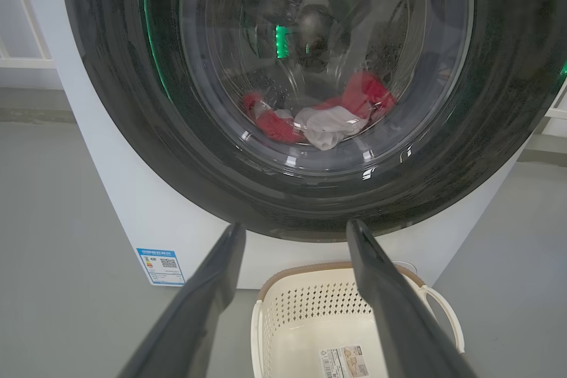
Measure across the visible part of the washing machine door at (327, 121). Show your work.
Actual span ≈ 45.7 cm
Endpoints: (113, 121), (538, 121)
Apparent span = 538 - 113 = 425 px
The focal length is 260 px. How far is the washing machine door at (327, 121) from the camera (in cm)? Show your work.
Distance = focal length * actual span / apparent span = 260 * 45.7 / 425 = 28.0 cm
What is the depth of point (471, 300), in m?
0.559
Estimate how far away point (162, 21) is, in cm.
24.3
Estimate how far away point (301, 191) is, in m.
0.336
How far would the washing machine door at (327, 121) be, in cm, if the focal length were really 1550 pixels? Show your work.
Distance = focal length * actual span / apparent span = 1550 * 45.7 / 425 = 166.7 cm
